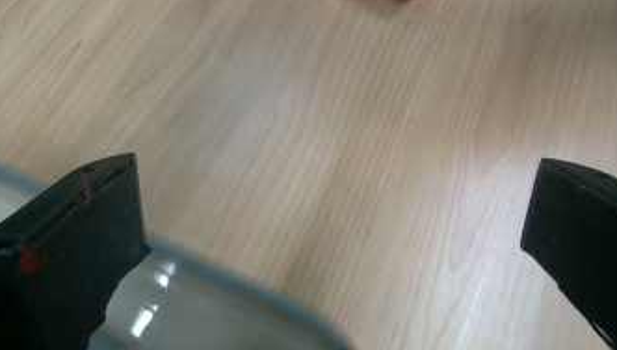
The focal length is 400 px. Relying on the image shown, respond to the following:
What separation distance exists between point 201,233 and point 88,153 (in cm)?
9.2

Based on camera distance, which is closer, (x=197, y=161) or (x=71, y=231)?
(x=71, y=231)

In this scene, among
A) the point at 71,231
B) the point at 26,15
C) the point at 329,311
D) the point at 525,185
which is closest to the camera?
the point at 71,231

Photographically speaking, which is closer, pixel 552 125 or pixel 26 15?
pixel 552 125

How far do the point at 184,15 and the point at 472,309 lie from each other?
266 mm

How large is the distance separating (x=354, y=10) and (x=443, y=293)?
198 millimetres

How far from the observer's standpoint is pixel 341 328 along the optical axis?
0.211 metres

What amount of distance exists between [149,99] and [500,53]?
238 mm

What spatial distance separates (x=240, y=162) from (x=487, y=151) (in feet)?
0.493

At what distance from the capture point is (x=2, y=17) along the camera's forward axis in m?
0.287

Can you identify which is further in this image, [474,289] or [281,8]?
[281,8]

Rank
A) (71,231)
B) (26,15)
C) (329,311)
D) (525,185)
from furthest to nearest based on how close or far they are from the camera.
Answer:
(26,15) > (525,185) > (329,311) > (71,231)

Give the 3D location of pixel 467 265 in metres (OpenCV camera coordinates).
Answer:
(0.086, 0.049, 0.223)

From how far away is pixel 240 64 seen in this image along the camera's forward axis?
27.1 cm

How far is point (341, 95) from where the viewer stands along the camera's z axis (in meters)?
0.262

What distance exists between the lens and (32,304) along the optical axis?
57 millimetres

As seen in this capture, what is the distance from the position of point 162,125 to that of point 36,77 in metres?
0.101

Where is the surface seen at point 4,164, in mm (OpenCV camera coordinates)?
(-190, -6, 244)

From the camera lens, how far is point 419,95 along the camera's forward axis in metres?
0.262

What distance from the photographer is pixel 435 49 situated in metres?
0.275

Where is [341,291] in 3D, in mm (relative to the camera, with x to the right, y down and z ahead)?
(17, 62, 218)

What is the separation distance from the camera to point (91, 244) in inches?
2.75

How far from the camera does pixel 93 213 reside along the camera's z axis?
70mm
